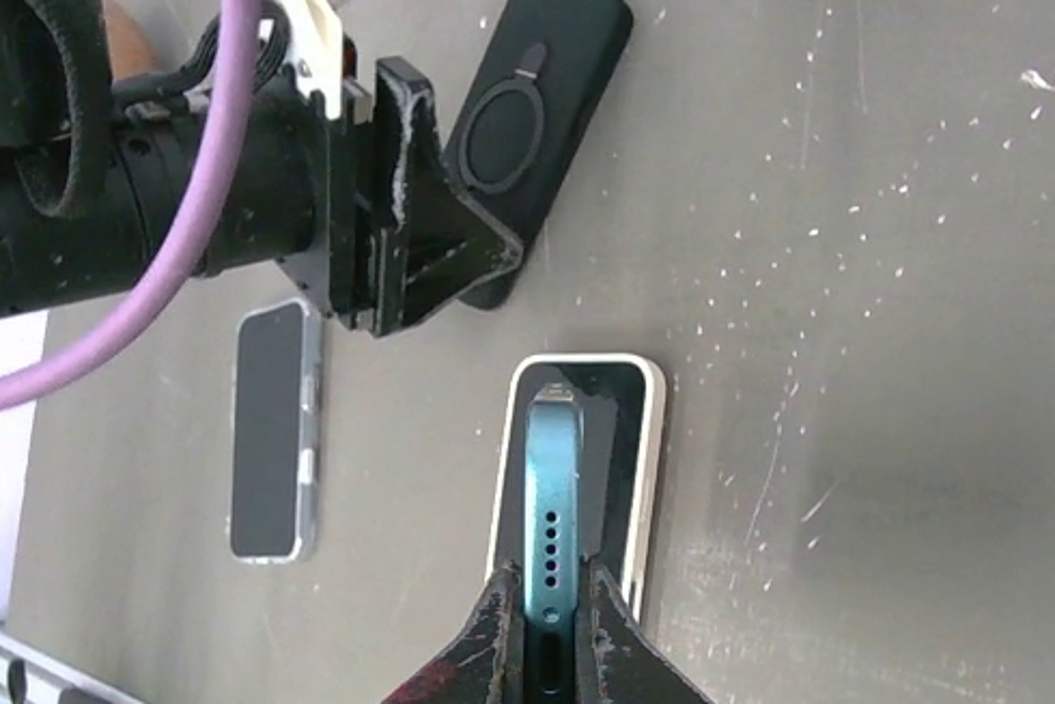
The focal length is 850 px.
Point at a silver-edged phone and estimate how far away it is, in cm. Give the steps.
Position in the image: (274, 433)
Edges: (271, 563), (279, 305)
Size in the image = sqrt((279 - 271)^2 + (563 - 305)^2) = 258 px
True size: about 14.9 cm
Depth = focal length * true size / size in the image = 850 * 14.9 / 258 = 49.1 cm
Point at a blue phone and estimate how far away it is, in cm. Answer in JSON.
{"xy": [554, 481], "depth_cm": 11.5}
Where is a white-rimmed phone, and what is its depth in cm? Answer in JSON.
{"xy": [629, 448], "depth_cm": 32.9}
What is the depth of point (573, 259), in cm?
37.2
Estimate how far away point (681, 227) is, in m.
0.339
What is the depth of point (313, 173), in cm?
27.7
